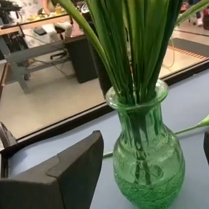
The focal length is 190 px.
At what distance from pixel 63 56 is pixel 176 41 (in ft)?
6.668

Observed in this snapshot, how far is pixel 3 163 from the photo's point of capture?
30.4cm

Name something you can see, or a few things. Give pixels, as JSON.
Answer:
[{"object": "green glass vase", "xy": [148, 162]}]

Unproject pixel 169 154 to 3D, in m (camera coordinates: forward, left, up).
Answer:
(0.157, -0.056, -0.043)

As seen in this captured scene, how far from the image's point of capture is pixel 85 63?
8.364ft

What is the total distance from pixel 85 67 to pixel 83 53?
185 mm

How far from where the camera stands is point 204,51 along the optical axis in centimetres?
264.8

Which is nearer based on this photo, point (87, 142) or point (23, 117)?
point (87, 142)

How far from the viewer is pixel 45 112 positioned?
7.316 ft

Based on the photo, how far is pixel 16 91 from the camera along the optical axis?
2.933 m

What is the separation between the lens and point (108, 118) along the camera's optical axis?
357 millimetres

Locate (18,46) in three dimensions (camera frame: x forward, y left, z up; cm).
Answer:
(273.6, 112.5, 77.1)

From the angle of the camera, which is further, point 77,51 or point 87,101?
point 77,51

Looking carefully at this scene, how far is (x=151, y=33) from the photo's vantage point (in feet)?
0.344

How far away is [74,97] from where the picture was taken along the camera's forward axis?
2.362 m

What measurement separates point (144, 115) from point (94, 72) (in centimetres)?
253.1

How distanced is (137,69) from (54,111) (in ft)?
7.031

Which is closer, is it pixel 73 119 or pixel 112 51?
pixel 112 51
